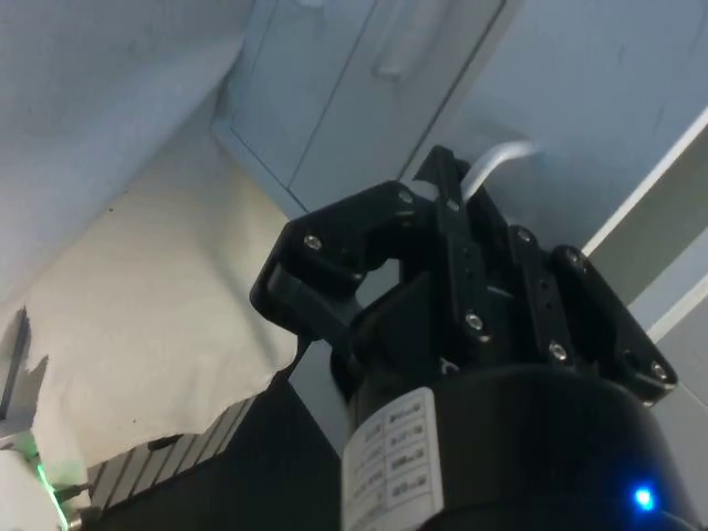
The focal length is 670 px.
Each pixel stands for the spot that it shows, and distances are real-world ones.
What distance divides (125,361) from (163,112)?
0.342m

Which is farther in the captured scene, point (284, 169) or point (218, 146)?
point (218, 146)

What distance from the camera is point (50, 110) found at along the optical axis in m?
0.436

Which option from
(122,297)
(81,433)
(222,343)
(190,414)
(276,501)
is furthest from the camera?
(276,501)

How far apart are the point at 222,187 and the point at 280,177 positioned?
118 mm

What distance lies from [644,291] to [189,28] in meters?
0.335

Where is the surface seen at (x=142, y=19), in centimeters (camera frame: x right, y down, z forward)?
(-13.7, -16.5, 43.4)

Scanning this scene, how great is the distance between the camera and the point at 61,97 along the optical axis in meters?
0.435

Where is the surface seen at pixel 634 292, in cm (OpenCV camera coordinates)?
(14.0, 0.8, 34.0)

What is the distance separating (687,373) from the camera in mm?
1226

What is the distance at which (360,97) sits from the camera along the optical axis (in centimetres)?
43.6

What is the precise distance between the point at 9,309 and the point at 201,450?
62.8 centimetres

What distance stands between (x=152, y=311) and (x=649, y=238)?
50.4 cm

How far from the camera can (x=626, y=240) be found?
1.111ft

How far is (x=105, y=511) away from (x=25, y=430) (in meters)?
0.414

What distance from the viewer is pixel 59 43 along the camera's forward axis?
40.9 cm

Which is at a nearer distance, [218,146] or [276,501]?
[218,146]

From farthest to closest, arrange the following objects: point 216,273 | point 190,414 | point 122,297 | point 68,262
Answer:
point 190,414
point 216,273
point 122,297
point 68,262

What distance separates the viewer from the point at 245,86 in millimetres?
509

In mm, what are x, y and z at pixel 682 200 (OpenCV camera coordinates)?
(151, -36, 316)

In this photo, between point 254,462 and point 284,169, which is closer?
point 284,169

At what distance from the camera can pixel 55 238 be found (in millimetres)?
500

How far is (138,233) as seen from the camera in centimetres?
58.5
